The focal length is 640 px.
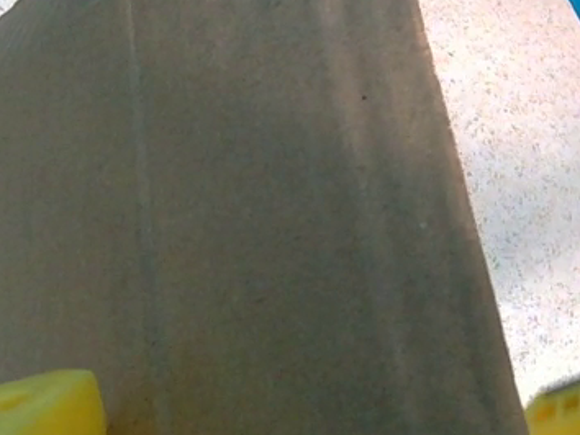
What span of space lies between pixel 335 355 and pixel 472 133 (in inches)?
16.78

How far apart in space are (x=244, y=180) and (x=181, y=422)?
1.44 inches

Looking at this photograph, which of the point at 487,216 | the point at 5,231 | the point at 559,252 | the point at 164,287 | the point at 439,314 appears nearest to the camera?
the point at 439,314

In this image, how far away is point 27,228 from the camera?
0.410 feet

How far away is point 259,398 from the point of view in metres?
0.09

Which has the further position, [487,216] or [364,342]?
[487,216]

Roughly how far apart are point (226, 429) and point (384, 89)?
0.170 feet

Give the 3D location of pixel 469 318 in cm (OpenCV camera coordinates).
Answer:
(2.1, 1.2, 7.5)

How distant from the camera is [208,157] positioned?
10.1cm

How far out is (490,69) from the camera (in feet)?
1.72

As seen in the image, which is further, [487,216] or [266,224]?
[487,216]

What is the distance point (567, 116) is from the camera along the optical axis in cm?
56.1

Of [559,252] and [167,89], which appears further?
[559,252]

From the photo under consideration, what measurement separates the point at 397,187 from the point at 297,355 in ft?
0.09

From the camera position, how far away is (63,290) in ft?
0.38

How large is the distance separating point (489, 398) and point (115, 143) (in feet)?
0.25

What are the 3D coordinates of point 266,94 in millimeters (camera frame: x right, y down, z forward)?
(-4, -19, 97)

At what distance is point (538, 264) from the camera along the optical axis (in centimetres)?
46.7

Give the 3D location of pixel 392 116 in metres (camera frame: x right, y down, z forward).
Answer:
(0.014, -0.014, 0.085)

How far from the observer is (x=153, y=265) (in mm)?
105

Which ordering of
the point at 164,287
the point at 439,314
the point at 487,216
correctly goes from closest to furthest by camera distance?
the point at 439,314
the point at 164,287
the point at 487,216

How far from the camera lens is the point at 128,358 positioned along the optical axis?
0.10m
